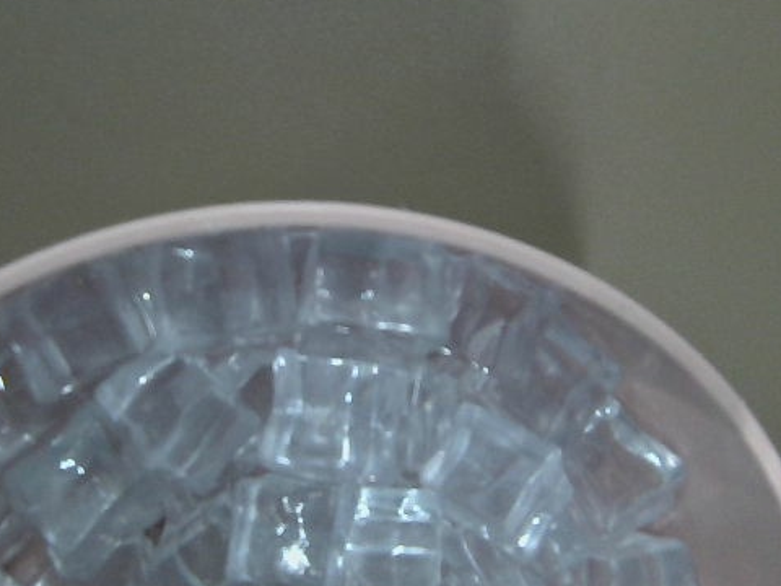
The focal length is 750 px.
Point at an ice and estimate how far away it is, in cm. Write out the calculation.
Position in the image: (394, 554)
Edges: (345, 556), (440, 556)
Size in the image = 440 - 345 = 95 px
Real size ≈ 2.1 cm
Depth = focal length × real size / size in the image = 750 × 2.1 / 95 = 16.6 cm
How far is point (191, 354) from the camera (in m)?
0.15
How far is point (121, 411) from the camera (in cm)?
15.0
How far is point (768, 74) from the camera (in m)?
0.21
